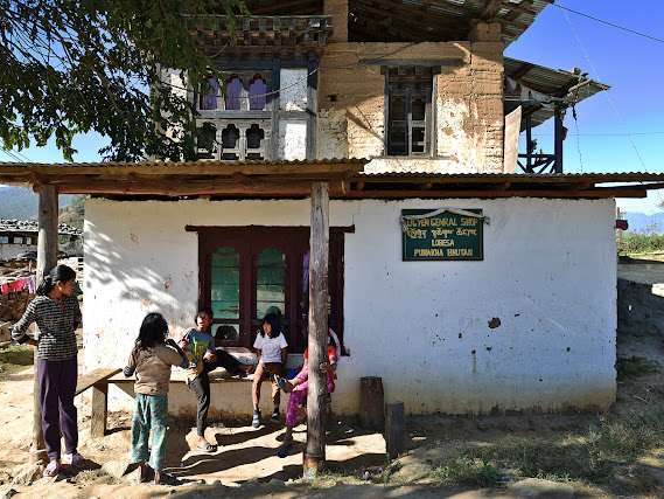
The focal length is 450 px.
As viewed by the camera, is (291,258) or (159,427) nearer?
(159,427)

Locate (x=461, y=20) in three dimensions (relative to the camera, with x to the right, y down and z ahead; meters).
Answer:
(2.74, -4.84, 9.46)

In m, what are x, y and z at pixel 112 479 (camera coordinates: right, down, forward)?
(-2.16, 2.26, 4.36)

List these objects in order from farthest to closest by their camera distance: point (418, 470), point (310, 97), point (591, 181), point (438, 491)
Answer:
1. point (310, 97)
2. point (591, 181)
3. point (418, 470)
4. point (438, 491)

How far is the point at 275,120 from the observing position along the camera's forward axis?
878 centimetres

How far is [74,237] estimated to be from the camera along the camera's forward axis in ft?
82.4

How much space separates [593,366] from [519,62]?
6.54 m

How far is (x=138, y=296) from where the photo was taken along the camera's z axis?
6096mm

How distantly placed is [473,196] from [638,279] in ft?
22.9

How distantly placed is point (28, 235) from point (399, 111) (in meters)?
19.6

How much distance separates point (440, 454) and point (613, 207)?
408 centimetres

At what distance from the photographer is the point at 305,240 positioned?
6.16m

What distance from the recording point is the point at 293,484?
158 inches

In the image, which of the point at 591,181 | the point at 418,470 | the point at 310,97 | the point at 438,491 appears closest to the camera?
the point at 438,491

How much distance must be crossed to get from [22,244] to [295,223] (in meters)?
20.5

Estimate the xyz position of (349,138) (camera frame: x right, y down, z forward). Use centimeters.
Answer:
(36, -229, 919)

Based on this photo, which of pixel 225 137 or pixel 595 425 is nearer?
pixel 595 425

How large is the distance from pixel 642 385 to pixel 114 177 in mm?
7911

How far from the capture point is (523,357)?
606 centimetres

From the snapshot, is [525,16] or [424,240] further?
[525,16]

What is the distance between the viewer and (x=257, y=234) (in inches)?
244

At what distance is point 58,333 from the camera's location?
430cm

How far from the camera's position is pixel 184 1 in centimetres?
523
